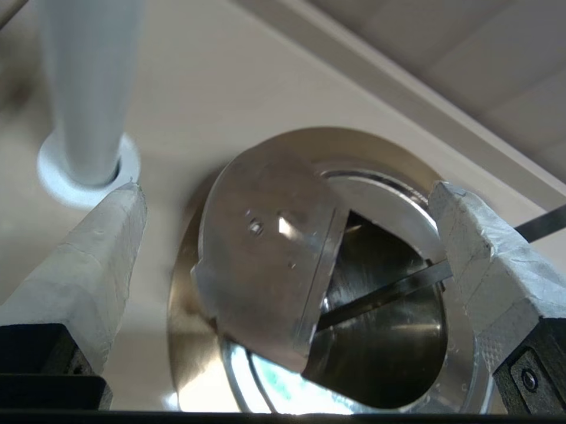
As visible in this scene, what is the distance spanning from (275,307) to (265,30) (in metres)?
0.25

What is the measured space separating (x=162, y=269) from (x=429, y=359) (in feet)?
0.71

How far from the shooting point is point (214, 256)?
0.818ft

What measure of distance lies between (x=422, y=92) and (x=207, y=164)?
227 mm

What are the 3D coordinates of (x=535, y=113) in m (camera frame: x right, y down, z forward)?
(0.236, -0.092, 0.376)

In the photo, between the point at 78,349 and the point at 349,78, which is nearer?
the point at 78,349

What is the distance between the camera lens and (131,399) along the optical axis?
7.87 inches

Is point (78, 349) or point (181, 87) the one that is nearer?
point (78, 349)

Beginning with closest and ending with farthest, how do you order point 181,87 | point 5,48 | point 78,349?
point 78,349
point 5,48
point 181,87

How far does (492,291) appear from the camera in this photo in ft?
0.33

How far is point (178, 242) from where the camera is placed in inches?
9.65

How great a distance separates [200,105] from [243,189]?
78 millimetres

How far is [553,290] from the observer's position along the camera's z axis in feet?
0.29

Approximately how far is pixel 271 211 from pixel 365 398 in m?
0.15

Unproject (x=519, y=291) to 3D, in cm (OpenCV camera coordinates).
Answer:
(5.3, 1.8, 8.9)

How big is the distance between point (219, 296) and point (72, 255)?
15.9 cm

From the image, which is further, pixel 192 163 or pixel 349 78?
pixel 349 78

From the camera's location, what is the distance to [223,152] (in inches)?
11.37

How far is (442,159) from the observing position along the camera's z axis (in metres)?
0.40

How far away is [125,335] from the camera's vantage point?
21.1 centimetres

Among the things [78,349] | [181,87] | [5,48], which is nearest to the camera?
[78,349]

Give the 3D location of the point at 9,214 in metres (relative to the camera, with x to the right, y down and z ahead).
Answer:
(-0.154, 0.001, 0.203)

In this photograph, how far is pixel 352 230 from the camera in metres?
0.32
